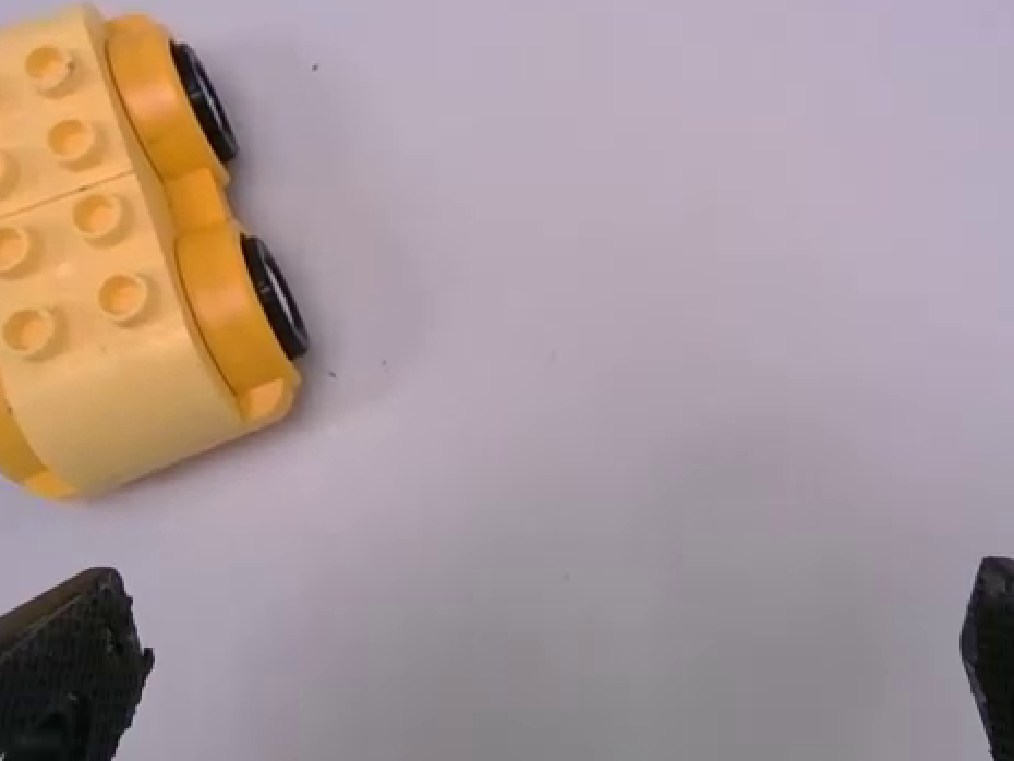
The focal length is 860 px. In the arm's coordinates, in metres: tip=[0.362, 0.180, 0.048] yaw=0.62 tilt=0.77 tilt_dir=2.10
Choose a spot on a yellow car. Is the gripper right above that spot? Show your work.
Yellow car: pixel (97, 260)
Going straight down, the gripper lands at: (520, 595)
Error right in the picture ~ -0.076 m
Error up in the picture ~ 0.057 m
Picture right, in the arm's axes = (cos(yaw), sin(yaw)) = (cos(0.62), sin(0.62)) = (0.814, 0.581)
Picture up, in the arm's axes = (-sin(yaw), cos(yaw)) = (-0.581, 0.814)
Move = error right * picture right + error up * picture up = -0.076 * (0.814, 0.581) + 0.057 * (-0.581, 0.814) = (-0.095, 0.002) m
Target = tip + move = (0.362, 0.180) + (-0.095, 0.002) = (0.267, 0.182) m
Distance to move = sqrt((-0.095)**2 + 0.002**2) = 0.095 m
Lined up (within 0.02 m)? 0.095 >= 0.02, so no
